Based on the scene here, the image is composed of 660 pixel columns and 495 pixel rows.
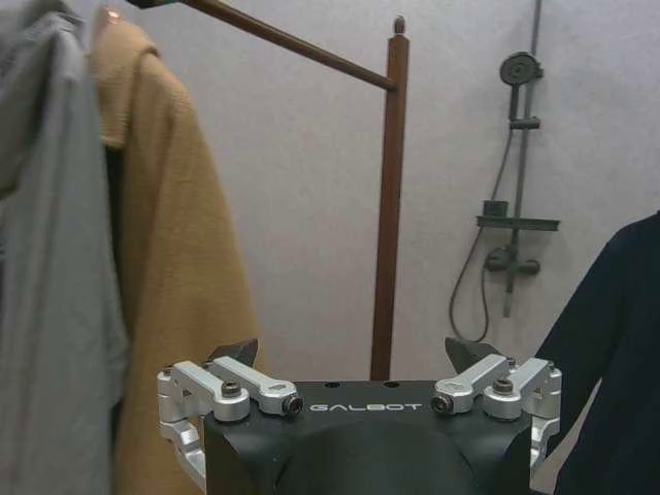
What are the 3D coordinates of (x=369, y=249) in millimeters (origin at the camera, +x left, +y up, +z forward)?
(-166, 18, 1786)

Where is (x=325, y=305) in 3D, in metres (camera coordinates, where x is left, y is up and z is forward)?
(0.030, -0.245, 1.898)

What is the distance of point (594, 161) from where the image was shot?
4.692 feet

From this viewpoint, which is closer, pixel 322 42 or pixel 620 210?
pixel 620 210

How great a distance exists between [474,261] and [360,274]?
490 mm

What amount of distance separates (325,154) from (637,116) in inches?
46.15

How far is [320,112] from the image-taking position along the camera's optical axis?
184.5 cm

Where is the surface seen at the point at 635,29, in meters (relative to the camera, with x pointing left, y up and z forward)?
(-1.021, 0.752, 1.357)

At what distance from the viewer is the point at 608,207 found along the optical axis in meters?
1.422

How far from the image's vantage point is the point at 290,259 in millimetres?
1961

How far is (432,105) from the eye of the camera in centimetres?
164.2

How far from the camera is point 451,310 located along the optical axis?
1.665 meters

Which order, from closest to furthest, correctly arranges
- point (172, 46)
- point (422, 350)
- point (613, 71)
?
point (613, 71), point (422, 350), point (172, 46)

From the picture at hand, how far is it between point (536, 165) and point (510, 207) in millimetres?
178

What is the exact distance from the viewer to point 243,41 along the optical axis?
197.4 cm

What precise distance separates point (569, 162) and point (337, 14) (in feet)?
3.765

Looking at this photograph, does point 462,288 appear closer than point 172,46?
Yes

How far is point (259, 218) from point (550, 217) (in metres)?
1.281

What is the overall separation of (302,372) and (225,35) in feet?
5.639

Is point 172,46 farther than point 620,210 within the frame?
Yes

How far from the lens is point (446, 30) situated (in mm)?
1600

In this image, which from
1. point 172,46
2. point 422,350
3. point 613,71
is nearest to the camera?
point 613,71

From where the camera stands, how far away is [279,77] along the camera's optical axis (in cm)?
191.9
